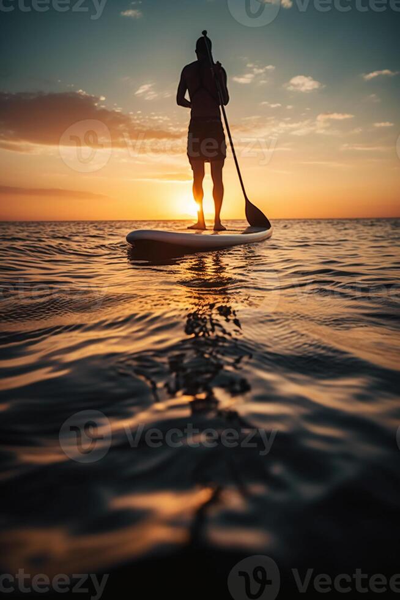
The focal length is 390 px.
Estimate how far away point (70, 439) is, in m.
1.055
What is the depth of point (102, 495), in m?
0.963
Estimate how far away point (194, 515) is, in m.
0.930
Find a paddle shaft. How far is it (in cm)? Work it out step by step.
Location: (224, 114)
Endpoints: (203, 32), (246, 199)
Size in pixels = sqrt((246 - 203)^2 + (199 - 32)^2) = 172 px
Physical size ≈ 151.8 cm
Depth = focal length * physical size / size in pixels = 390 * 151.8 / 172 = 344.2 cm
